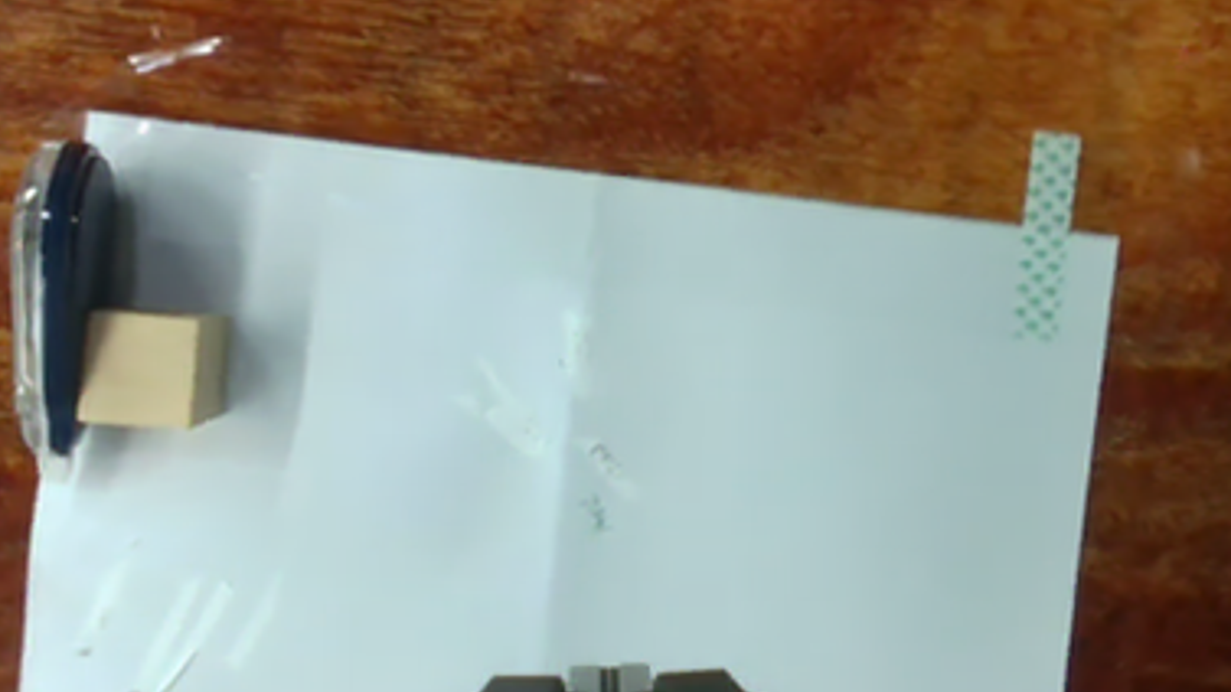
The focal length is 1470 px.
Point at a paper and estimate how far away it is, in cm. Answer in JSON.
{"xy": [644, 425], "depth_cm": 42.5}
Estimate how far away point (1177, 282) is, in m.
0.423
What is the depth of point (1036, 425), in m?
0.424
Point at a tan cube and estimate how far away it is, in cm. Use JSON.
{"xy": [158, 354], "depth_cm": 39.5}
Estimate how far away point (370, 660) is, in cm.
42.7
